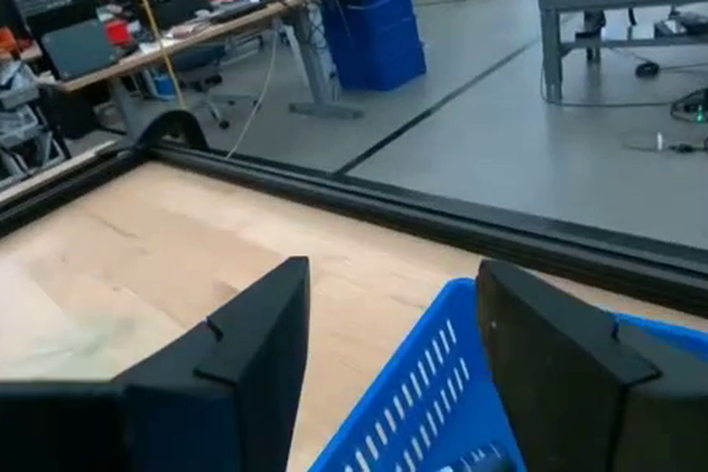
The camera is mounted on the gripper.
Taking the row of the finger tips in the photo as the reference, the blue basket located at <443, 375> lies below it.
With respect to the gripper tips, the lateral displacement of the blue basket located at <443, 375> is 3.7 centimetres right.
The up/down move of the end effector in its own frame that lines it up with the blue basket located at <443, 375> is 11.3 centimetres down.
